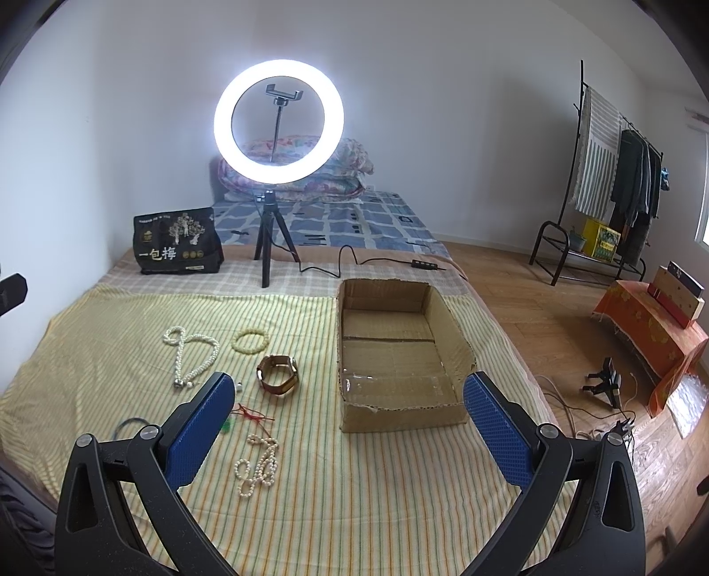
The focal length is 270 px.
The cardboard box at (452, 328) sits 0.392 m from the camera.
Of the pair pixel (245, 311) and pixel (515, 110), the one farther out is pixel (515, 110).
Comparing how far pixel (437, 370) and pixel (445, 234) are from the camera, the nearer is pixel (437, 370).
The segment joining pixel (515, 110) and pixel (437, 370) has a length of 1.980 m.
